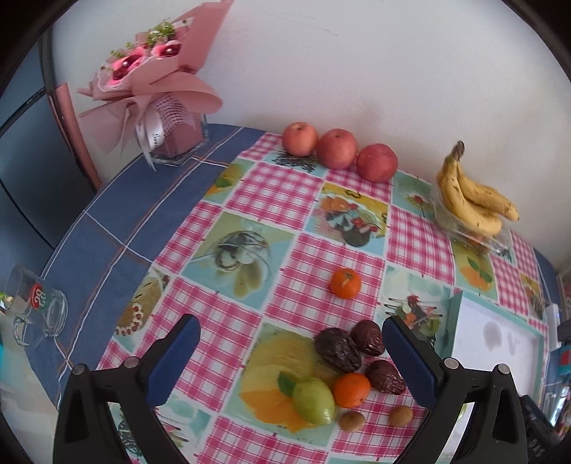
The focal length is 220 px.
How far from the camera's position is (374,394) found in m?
0.185

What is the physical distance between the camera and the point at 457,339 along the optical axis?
0.208 meters

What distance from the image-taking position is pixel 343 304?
241mm

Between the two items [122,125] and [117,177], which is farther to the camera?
[117,177]

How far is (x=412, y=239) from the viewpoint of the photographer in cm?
29.0

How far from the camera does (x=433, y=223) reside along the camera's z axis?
0.321 meters

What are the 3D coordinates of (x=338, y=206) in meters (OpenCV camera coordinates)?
(0.074, -0.067, 0.315)

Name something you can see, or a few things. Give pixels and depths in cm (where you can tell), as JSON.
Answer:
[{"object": "tablecloth", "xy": [286, 186], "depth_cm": 33.1}, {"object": "glass mug", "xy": [36, 307]}]

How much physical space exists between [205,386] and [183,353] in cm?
14.2

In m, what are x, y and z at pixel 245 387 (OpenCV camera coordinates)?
(-0.044, 0.136, 0.187)

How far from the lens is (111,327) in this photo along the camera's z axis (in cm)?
20.1

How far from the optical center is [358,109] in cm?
33.9

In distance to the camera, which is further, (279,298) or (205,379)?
(279,298)

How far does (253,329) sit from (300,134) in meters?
0.324

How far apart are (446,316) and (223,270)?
0.300m

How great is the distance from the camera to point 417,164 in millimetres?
371

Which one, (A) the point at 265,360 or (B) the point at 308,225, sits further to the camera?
(B) the point at 308,225

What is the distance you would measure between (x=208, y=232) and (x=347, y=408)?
26.8 centimetres
